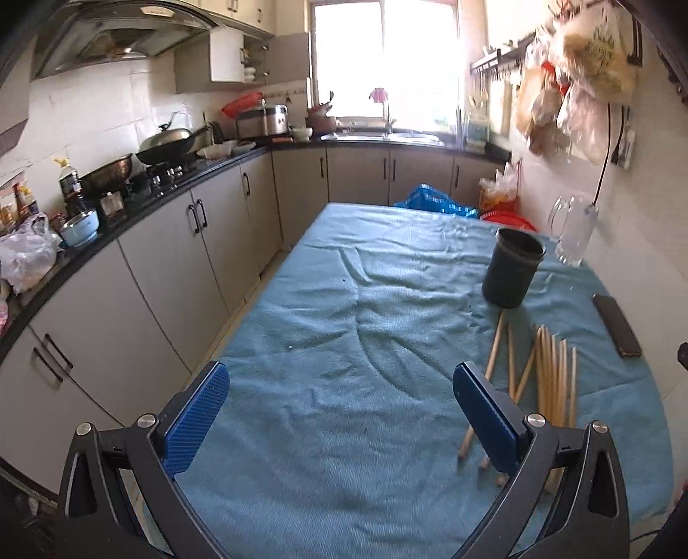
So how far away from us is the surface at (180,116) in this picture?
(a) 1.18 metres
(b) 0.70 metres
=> a
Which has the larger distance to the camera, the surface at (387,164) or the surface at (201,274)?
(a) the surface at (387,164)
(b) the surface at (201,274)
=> a
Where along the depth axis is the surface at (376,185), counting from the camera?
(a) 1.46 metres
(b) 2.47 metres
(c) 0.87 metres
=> a
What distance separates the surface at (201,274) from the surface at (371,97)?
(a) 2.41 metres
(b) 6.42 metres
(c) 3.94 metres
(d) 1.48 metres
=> d
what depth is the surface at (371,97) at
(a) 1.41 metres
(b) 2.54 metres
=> a
